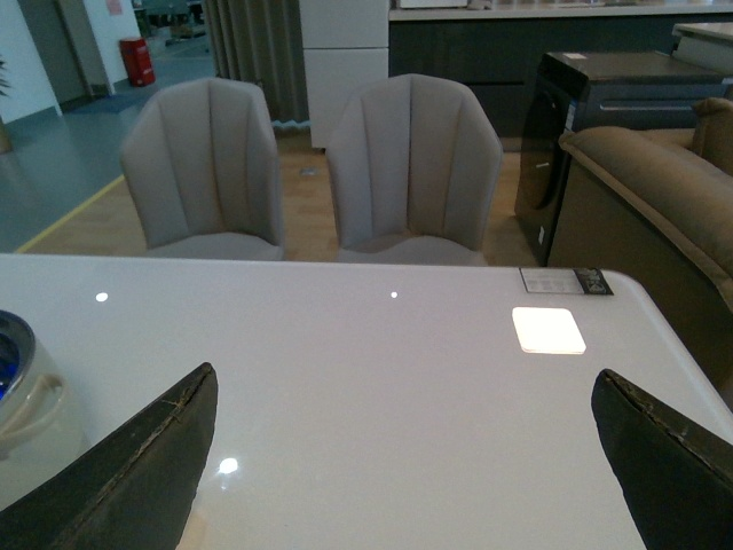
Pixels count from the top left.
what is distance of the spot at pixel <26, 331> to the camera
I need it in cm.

43.1 cm.

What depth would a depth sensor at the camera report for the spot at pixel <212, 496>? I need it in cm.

45.0 cm.

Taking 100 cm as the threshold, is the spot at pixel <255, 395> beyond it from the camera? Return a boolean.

False

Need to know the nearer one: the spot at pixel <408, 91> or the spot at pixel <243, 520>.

The spot at pixel <243, 520>.

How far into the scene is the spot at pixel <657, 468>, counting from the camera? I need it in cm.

8.1 cm.

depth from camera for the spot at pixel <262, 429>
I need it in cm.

52.1 cm.

